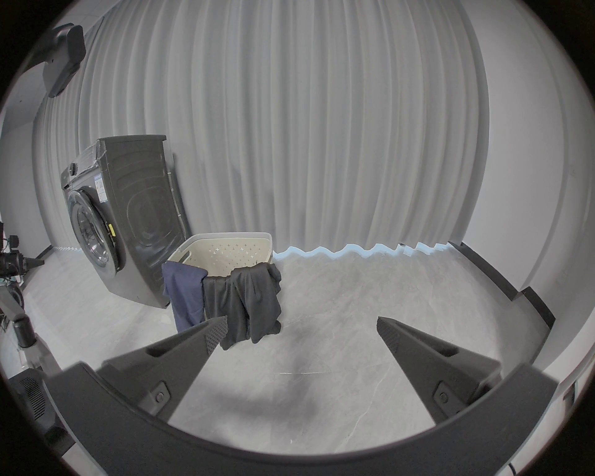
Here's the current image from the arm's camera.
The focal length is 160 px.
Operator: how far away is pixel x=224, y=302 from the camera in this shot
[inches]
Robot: About 18.0 inches.
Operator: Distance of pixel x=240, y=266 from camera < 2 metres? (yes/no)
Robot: Yes.
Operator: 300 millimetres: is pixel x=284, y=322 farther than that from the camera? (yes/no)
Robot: Yes.
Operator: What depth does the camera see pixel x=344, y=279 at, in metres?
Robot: About 0.922 metres.
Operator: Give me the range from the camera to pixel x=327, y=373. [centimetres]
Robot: About 47.0 centimetres.
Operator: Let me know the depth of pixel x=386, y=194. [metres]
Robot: About 0.933 metres.
